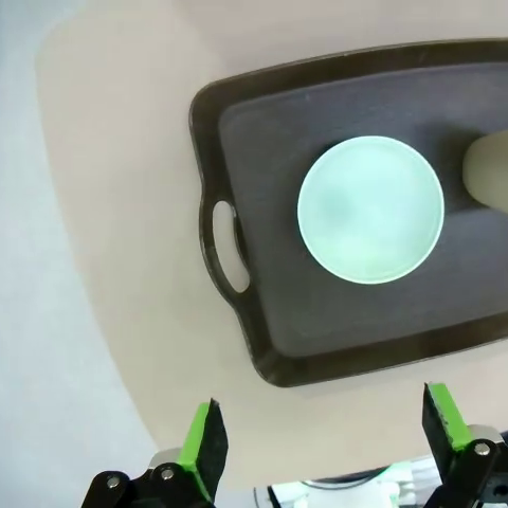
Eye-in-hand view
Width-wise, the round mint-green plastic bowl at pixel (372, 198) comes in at 114 millimeters.
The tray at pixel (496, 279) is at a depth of 355 millimeters.
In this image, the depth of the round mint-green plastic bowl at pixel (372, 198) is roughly 326 millimeters.
